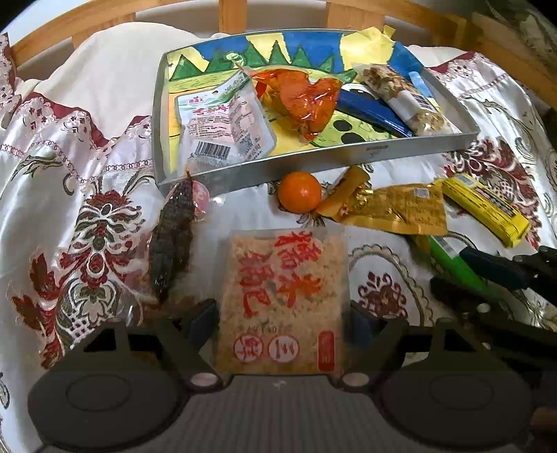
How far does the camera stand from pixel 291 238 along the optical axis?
0.510 feet

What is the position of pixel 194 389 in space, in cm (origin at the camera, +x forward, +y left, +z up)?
(5.5, 2.2, -3.7)

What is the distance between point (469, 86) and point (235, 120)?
1.200 feet

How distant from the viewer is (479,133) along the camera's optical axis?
21.9 centimetres

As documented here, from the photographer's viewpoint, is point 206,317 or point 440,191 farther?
point 440,191

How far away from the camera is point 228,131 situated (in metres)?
0.23

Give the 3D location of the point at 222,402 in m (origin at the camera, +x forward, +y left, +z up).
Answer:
(0.051, 0.014, -0.038)

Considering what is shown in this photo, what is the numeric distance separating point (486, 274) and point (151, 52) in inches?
17.34

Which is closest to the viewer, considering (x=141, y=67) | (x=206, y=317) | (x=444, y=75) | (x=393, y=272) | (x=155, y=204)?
(x=206, y=317)

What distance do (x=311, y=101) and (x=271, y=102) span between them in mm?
46

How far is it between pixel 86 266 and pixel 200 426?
167 mm

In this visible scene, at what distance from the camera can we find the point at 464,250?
150 mm

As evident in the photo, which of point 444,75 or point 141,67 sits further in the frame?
point 444,75

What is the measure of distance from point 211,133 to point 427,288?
0.22 metres

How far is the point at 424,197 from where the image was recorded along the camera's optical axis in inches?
7.10

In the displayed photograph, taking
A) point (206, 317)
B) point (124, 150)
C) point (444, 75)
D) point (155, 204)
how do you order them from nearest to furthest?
point (206, 317) < point (155, 204) < point (124, 150) < point (444, 75)

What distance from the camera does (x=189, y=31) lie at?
0.988 ft

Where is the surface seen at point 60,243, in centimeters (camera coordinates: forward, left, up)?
(15.7, 18.3, -0.1)

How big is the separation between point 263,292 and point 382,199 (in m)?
0.12

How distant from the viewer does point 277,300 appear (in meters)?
0.14

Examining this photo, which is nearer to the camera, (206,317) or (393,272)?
(206,317)

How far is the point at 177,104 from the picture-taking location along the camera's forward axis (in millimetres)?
243

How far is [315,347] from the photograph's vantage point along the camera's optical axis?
12.0 centimetres
